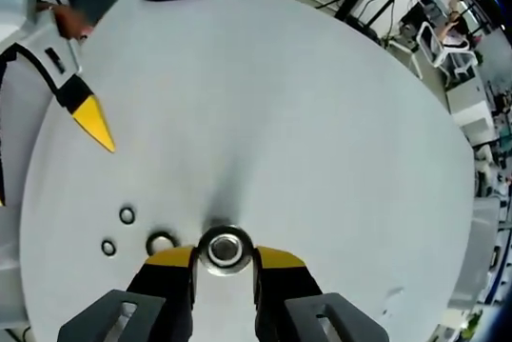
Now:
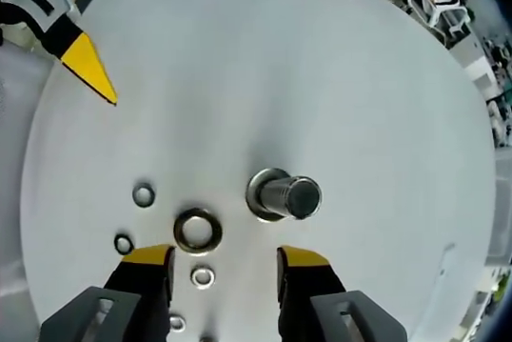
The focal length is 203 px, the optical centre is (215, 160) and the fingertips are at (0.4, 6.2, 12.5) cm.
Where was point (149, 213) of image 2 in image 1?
[130, 229]
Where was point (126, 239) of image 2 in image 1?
[110, 244]
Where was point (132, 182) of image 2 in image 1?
[119, 204]
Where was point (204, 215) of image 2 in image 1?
[169, 238]
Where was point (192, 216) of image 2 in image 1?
[160, 237]
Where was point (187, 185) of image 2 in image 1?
[161, 211]
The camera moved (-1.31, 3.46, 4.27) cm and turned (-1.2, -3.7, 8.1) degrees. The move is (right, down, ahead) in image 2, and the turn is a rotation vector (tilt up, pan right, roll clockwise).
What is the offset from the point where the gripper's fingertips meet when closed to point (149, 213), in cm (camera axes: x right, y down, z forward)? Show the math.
In image 1: (130, 229)
Lens distortion: too large to triangulate
Depth ≈ 14.1 cm
Right of the camera ≈ -4.9 cm
Down from the camera ≈ 4.0 cm
From the fingertips = (right, down, depth) - fingertips = (-4.9, 4.0, 14.1) - (0.4, 6.2, 12.5) = (-5.3, -2.2, 1.6) cm
Is that point where the fingertips would close? no
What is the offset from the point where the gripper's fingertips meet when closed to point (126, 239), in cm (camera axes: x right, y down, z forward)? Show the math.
In image 1: (110, 244)
Lens distortion: too large to triangulate
Depth ≈ 13.8 cm
Right of the camera ≈ -6.9 cm
Down from the camera ≈ 6.1 cm
From the fingertips = (right, down, depth) - fingertips = (-6.9, 6.1, 13.8) - (0.4, 6.2, 12.5) = (-7.3, -0.1, 1.3) cm
Is that point where the fingertips would close? no
